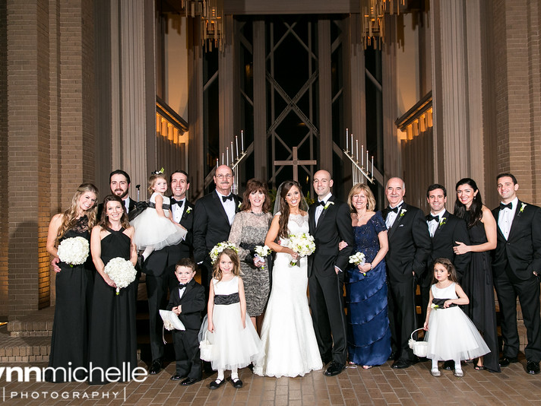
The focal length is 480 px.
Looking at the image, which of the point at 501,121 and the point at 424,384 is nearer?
the point at 424,384

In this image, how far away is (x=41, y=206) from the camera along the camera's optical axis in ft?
26.2

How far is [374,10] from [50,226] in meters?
7.68

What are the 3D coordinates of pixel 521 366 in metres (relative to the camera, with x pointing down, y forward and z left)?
(1.89, 5.55, -2.92)

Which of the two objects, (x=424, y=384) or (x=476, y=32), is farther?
(x=476, y=32)

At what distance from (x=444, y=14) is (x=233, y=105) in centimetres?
704

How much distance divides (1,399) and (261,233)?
314 cm

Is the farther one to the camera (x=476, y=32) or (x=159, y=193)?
(x=476, y=32)

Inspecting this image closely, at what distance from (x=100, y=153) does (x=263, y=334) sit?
5.26 meters

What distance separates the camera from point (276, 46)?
50.6 feet

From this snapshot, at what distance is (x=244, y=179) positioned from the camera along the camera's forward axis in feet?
49.3

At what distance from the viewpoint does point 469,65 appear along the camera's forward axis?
9.14 meters

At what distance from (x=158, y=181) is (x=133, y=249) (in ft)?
2.67

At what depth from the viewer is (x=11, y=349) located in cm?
621

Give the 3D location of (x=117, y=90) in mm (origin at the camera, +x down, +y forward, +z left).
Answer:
(-2188, 9311, 2969)

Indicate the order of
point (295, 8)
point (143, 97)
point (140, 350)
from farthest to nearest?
1. point (295, 8)
2. point (143, 97)
3. point (140, 350)

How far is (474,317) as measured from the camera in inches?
214

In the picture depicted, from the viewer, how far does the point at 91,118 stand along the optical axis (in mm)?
8656

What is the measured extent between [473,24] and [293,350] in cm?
737

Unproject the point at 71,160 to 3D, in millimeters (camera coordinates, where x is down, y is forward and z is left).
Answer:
(-747, 8360, 3471)

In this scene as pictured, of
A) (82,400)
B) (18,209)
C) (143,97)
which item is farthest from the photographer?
(143,97)

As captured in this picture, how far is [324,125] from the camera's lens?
15.0m

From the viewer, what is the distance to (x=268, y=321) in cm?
536
